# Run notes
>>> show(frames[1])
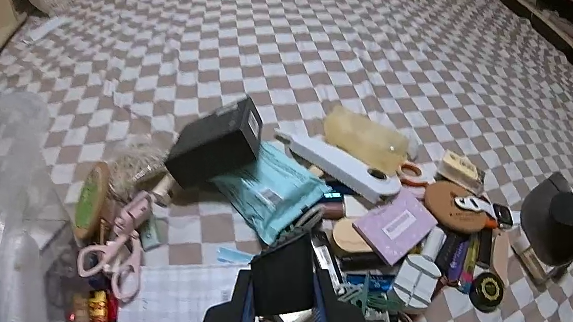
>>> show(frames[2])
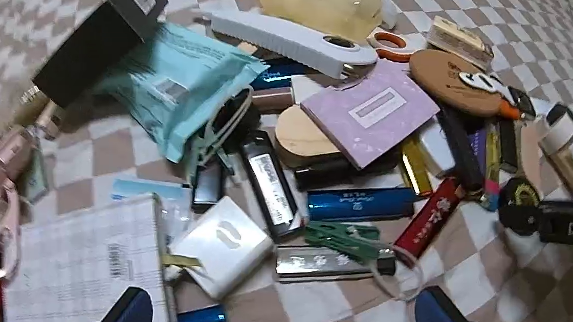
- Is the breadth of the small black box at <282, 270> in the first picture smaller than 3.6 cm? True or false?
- True
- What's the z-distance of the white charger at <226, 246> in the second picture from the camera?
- The depth is 18.1 cm.
